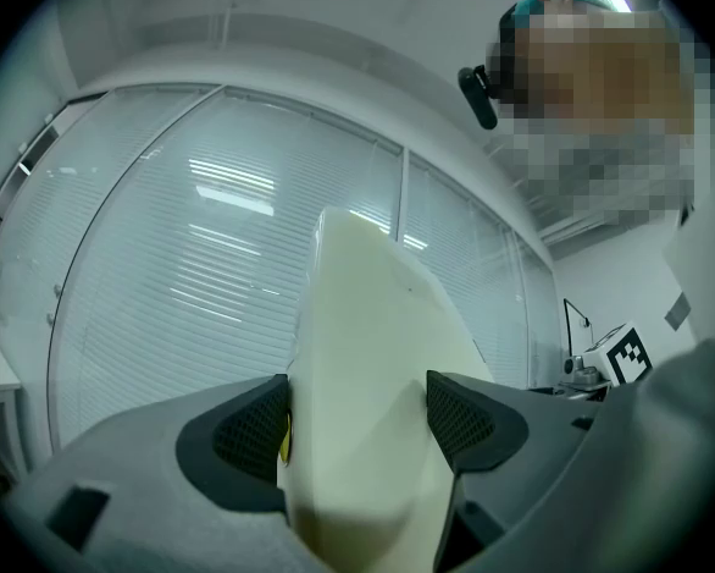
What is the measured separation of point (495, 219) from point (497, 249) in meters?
0.31

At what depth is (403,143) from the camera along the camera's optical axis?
0.88m

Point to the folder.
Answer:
(366, 376)

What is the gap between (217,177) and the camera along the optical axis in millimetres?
464

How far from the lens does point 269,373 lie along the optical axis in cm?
41.3

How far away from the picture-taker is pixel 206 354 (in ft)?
1.18

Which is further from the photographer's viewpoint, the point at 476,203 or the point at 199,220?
the point at 476,203

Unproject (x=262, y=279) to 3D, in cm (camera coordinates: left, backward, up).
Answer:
(25.6, -46.4, 2.0)

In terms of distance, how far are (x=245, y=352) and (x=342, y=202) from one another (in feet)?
1.88

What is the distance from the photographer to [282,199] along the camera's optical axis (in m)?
0.54

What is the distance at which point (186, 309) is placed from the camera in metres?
0.36

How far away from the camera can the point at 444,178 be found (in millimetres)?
972

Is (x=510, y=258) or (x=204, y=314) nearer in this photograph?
(x=204, y=314)

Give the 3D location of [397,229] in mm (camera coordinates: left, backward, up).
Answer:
(-157, -698, 225)

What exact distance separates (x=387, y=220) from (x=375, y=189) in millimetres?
154

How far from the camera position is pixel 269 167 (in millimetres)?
550

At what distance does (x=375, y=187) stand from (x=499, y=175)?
5.884ft

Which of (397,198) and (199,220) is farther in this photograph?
(397,198)
